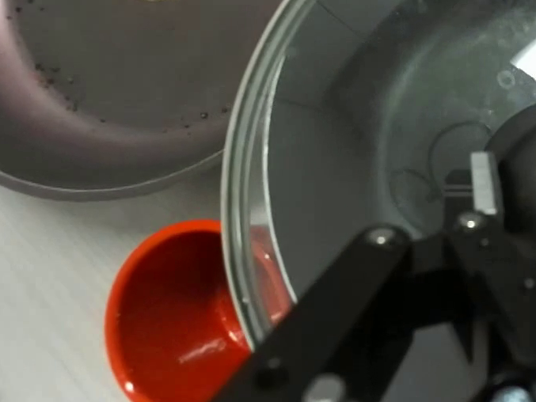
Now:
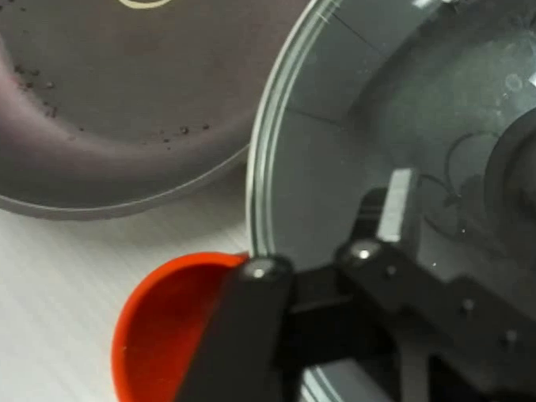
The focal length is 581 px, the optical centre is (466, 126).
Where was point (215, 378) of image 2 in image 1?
on the gripper
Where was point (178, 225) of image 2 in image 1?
[176, 205]
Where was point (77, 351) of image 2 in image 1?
[76, 329]
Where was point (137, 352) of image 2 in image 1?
[130, 320]
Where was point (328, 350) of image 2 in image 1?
on the gripper
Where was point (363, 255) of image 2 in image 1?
on the gripper
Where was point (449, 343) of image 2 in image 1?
on the gripper
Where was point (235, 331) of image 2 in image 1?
on the gripper
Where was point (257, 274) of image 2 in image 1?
on the gripper
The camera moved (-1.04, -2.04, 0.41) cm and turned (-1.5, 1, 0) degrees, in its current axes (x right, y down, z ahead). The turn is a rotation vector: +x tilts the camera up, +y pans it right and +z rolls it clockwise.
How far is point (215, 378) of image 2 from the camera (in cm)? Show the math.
Same point in image 1: it moves with the camera, so can't triangulate
Estimated depth ≈ 8.3 cm
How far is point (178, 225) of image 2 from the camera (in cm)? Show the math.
Same point in image 1: (176, 205)
Lens distortion: small
Corrected for the turn = (176, 205) rotated by (1.5, -1, 0) degrees = (164, 190)
Parallax in y = 190 - 225 = -35 px
Pixels from centre = 190 - 126 = 64 px
Depth = (focal length * move down - pixels from centre * move ahead) / parallax = (581 * (-2.04) - 64 * 0.41) / (-35) = (-1185.24 - 26.24) / (-35) = -1211.48 / (-35) = 34.6 cm
